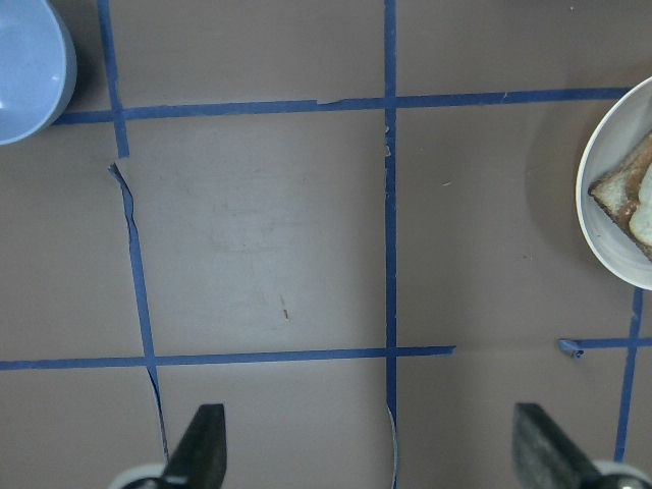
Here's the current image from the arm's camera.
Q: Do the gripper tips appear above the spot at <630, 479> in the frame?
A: yes
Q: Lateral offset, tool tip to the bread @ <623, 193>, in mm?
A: right 244mm
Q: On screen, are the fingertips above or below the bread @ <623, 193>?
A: below
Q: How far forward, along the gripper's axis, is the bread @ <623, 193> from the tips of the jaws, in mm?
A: 264mm
